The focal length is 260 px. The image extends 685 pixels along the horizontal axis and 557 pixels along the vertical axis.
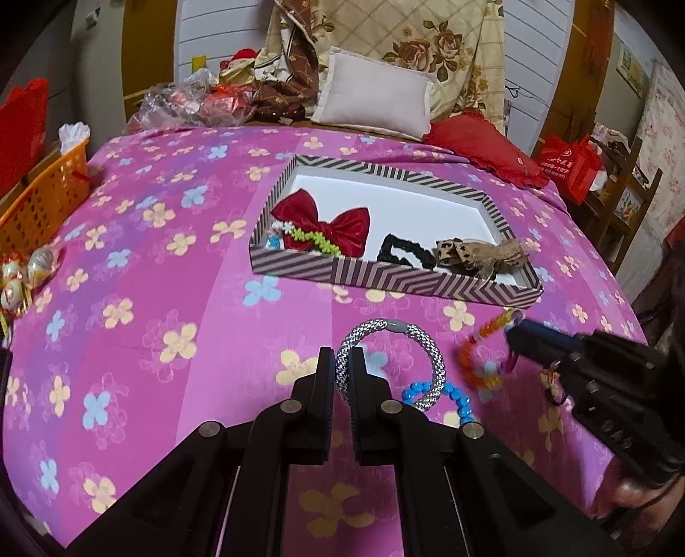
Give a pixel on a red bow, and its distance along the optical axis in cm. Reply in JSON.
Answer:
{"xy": [338, 223], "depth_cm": 28.6}

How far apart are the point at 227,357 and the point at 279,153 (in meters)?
0.413

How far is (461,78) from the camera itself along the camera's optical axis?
0.681m

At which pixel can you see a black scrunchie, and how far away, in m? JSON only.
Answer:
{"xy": [402, 253], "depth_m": 0.298}

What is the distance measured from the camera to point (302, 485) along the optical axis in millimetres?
137

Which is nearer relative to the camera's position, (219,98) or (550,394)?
(550,394)

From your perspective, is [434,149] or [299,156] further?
[434,149]

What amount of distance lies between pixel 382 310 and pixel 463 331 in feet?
0.280

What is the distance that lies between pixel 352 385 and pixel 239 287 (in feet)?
0.583

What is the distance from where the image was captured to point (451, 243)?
285mm

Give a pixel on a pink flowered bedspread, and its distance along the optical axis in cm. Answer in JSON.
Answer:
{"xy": [171, 265], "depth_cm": 24.1}

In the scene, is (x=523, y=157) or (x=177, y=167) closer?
(x=177, y=167)

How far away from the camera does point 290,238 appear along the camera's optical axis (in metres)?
0.268

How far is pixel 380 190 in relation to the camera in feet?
1.277

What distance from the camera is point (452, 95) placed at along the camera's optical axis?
75.4 centimetres

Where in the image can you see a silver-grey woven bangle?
(432, 355)

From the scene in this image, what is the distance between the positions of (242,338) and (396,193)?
1.038 ft

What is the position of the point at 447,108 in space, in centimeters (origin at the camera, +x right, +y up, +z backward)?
(40.7, 69.8, -79.1)

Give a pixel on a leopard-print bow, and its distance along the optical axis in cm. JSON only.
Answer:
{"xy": [475, 255], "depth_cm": 24.9}

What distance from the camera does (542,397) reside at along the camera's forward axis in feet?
0.637

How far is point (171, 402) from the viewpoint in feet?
0.512

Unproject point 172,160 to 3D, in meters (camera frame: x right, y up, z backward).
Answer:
(-0.356, 0.266, -0.417)
